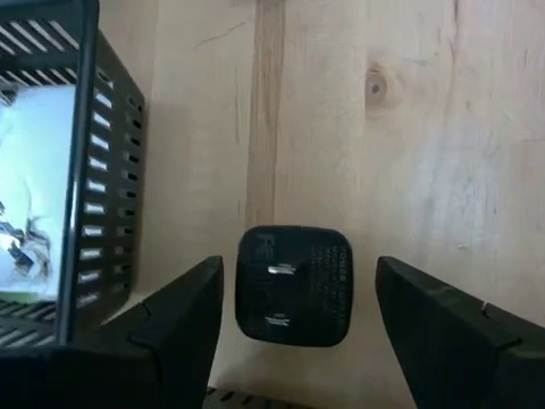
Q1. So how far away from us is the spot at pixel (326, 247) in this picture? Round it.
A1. Somewhere near 10 centimeters.

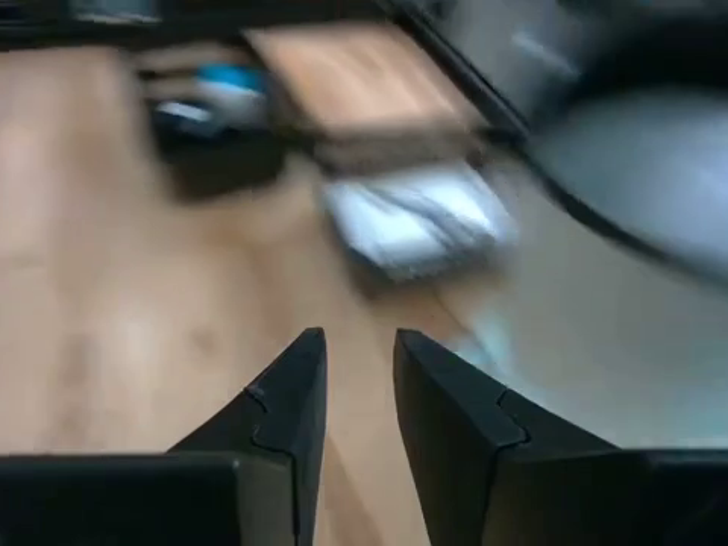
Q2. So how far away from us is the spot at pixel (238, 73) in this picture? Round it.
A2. Somewhere near 39 centimeters.

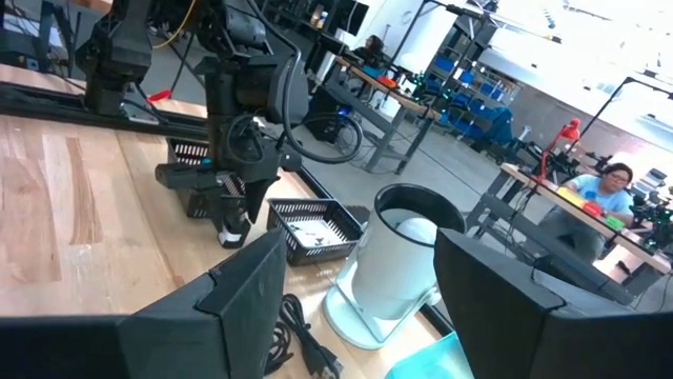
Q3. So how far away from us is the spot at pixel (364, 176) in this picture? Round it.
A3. Somewhere near 349 centimeters.

